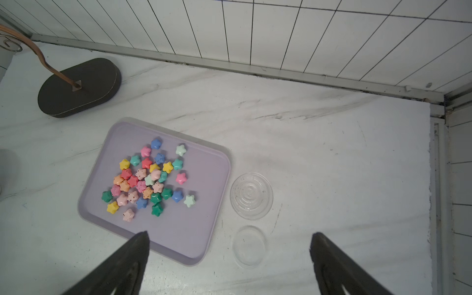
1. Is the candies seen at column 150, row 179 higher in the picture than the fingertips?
yes
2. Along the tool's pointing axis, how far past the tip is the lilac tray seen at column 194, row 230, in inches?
6.8
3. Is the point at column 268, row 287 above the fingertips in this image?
no
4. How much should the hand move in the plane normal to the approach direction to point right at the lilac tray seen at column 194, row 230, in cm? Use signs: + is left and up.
(+7.6, -21.0)
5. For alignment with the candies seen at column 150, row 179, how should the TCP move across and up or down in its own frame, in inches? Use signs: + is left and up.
(+6.9, -5.2)
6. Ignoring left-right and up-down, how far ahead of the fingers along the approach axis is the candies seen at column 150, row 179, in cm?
23.0
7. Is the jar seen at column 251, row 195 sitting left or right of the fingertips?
right
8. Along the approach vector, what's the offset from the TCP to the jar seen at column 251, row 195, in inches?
8.3
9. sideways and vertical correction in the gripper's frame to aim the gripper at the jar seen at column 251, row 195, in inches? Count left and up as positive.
(-1.8, -6.1)
